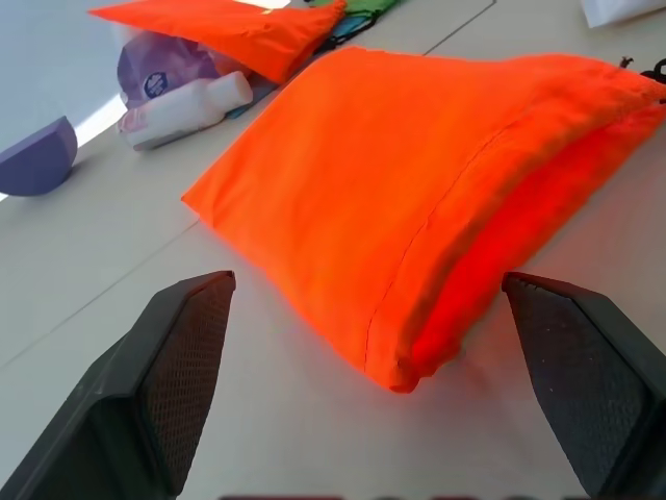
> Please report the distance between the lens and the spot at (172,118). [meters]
0.361
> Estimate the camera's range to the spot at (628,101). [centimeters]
12.2
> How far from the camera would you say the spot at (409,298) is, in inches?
3.9
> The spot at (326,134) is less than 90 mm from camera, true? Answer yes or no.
No.
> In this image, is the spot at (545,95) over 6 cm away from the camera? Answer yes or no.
Yes.
